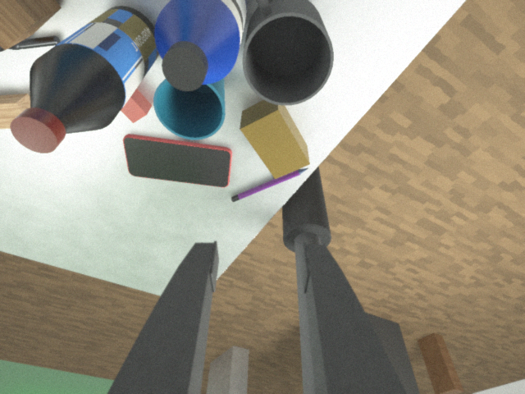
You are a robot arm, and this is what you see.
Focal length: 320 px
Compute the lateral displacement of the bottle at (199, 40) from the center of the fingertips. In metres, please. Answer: 0.044 m left.
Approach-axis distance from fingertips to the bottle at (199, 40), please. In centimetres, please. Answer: 15.4 cm.
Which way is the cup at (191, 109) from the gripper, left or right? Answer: Left.
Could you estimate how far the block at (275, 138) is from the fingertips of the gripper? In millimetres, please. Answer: 285 mm.
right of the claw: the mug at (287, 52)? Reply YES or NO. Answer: YES.
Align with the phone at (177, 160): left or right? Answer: Left.
